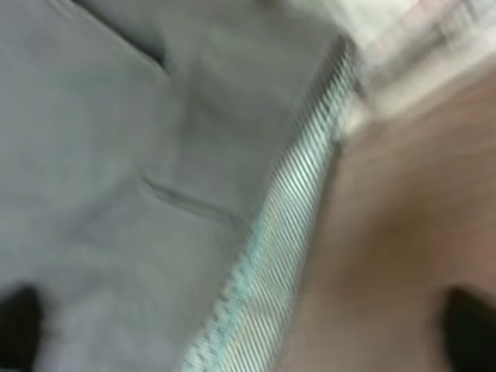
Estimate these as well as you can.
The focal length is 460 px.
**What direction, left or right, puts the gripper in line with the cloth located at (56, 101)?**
left

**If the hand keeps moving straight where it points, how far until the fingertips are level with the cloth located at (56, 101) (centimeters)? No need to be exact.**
about 15 cm

